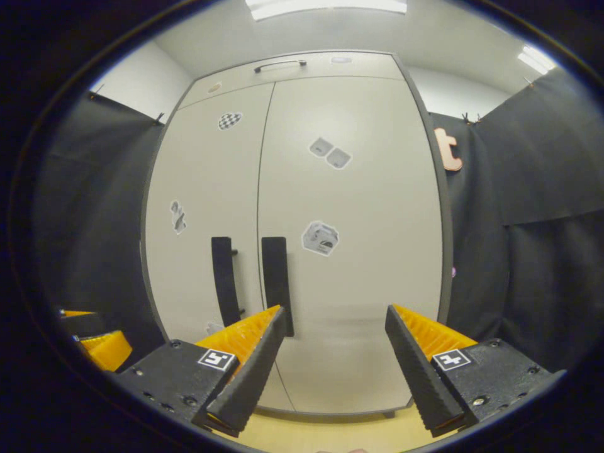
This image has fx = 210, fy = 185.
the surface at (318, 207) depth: 10.3 inches.
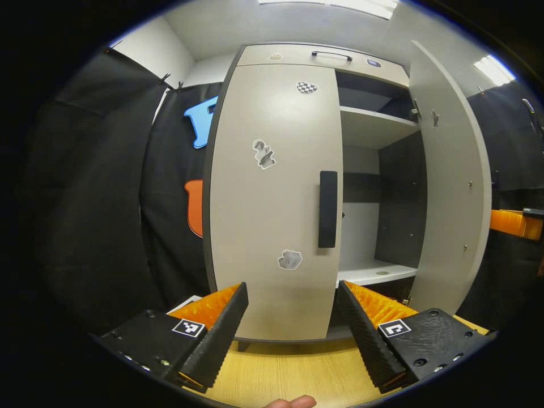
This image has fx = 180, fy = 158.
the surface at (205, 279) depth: 26.5 inches.
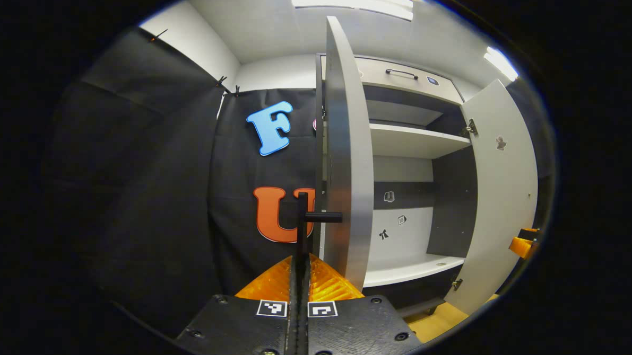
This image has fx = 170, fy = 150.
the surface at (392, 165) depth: 24.1 inches.
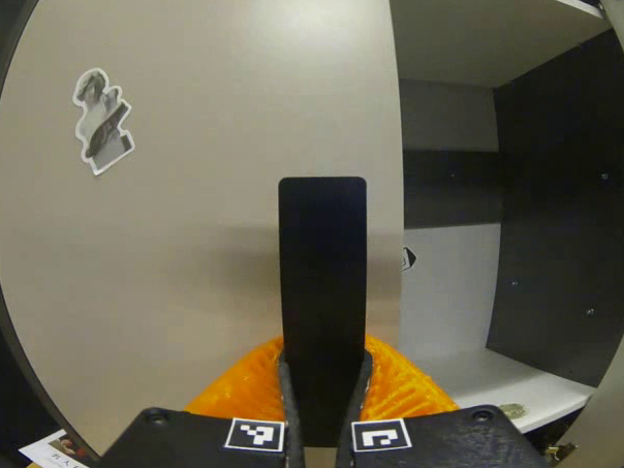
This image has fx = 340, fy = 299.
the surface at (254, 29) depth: 4.9 inches.
